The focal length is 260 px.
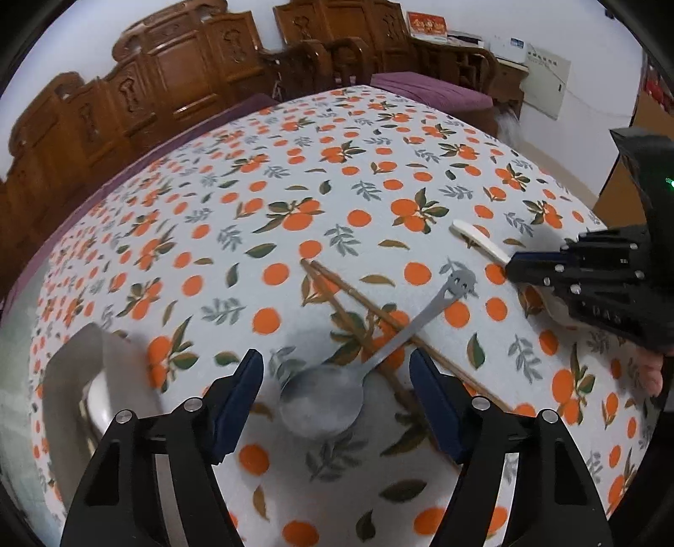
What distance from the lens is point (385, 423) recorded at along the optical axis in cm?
13.4

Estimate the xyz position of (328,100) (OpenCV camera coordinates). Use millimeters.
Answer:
(-16, -378, 427)

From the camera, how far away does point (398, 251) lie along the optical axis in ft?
0.654

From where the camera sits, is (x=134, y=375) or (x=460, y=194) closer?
(x=134, y=375)

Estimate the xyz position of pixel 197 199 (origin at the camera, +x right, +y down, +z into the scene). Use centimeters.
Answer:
(-16.9, -10.6, 27.2)

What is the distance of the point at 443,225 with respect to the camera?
211 millimetres

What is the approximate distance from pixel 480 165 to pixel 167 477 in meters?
0.427

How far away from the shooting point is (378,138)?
0.308m

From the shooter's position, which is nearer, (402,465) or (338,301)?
(402,465)

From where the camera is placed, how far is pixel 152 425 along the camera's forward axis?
6.4 centimetres

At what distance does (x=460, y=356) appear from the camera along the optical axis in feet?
0.491

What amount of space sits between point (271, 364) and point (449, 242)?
0.549ft

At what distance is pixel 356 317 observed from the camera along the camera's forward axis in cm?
17.3

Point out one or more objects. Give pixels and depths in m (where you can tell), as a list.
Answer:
- metal tray [80,378]
- fork handle [482,240]: 0.189 m
- metal spoon [324,399]: 0.140 m

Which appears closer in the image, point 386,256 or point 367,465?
point 367,465

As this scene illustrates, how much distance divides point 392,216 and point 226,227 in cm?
15.9

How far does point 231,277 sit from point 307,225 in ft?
0.262

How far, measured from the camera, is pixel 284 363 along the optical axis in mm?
160
